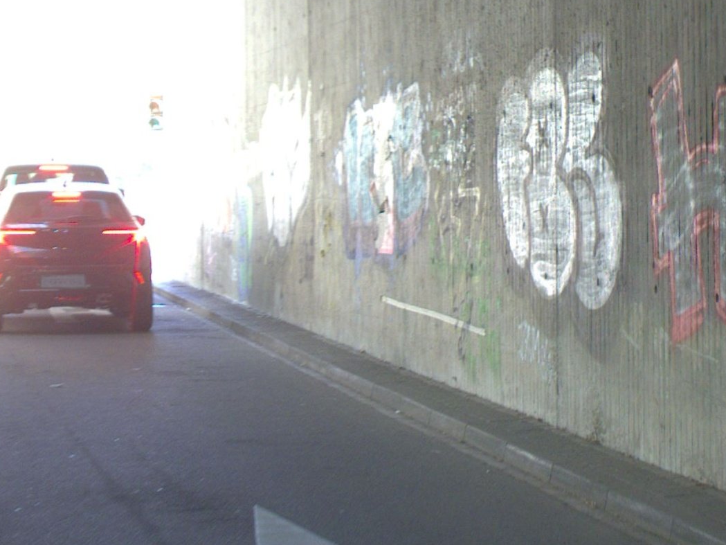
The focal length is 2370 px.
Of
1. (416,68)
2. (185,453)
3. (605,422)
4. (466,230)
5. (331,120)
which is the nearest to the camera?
(605,422)

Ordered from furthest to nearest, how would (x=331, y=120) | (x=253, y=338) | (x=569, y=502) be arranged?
(x=253, y=338)
(x=331, y=120)
(x=569, y=502)

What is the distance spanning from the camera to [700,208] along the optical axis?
11.5 m

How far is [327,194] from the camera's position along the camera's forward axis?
22.7 metres

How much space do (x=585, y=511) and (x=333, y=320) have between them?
35.6 ft

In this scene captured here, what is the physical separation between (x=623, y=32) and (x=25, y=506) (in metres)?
4.04

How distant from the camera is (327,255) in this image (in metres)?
22.9

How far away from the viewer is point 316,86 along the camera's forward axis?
77.1ft

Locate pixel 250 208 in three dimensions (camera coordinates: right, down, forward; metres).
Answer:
(-1.37, -0.78, 28.91)

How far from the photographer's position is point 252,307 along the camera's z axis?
28.3 m

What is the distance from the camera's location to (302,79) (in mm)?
24439

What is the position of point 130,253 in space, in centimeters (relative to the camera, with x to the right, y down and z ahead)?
(-237, -19, 2411)

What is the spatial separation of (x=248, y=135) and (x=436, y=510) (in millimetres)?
17468

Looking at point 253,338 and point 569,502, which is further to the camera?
point 253,338

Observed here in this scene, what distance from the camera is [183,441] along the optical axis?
14.9 m

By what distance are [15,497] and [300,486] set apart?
5.03ft

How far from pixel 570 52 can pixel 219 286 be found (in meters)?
18.5

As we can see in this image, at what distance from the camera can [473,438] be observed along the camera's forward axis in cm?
1461

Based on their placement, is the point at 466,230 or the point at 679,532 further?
the point at 466,230

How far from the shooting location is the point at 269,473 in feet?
43.7

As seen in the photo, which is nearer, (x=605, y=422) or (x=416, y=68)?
(x=605, y=422)

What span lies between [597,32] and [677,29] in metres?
1.44

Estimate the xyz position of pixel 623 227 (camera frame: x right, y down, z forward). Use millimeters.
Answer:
(1413, -242, 12867)
